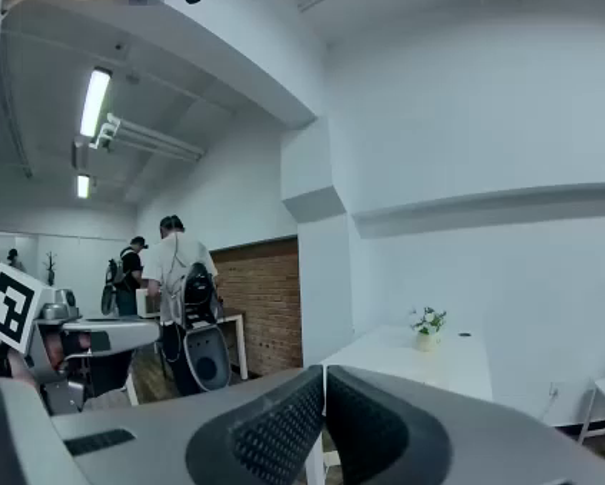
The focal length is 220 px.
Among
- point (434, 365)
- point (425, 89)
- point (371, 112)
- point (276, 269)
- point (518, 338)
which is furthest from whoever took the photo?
point (276, 269)

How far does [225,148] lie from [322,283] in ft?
6.886

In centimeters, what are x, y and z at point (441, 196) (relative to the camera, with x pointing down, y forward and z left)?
(-26.0, 102.9, -74.6)

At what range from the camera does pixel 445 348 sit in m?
0.762

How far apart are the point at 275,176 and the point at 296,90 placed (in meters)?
0.784

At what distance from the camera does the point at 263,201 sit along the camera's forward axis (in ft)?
6.367

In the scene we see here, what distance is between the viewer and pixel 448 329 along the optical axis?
1.041 meters

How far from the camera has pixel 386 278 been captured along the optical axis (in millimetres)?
1333

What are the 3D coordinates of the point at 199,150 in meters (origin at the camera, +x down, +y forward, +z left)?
(-1.291, 2.840, 1.458)

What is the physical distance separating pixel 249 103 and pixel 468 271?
2701mm

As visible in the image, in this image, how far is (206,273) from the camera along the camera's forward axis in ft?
4.753

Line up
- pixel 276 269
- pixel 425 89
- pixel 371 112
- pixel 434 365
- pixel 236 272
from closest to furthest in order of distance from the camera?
pixel 434 365 → pixel 425 89 → pixel 371 112 → pixel 276 269 → pixel 236 272

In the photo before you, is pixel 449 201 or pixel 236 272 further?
pixel 236 272

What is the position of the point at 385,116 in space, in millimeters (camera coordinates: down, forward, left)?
(-843, 1267, -530)

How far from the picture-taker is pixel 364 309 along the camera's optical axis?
134.9 centimetres

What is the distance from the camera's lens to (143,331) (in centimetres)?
19.7

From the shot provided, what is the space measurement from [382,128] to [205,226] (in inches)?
87.57

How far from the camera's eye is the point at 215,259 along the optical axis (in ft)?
8.650

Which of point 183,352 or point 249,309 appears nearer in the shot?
point 183,352

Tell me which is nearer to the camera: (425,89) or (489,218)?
(489,218)

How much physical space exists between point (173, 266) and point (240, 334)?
1141mm

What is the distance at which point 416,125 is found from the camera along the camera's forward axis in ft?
3.724

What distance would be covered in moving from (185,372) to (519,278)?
2166mm
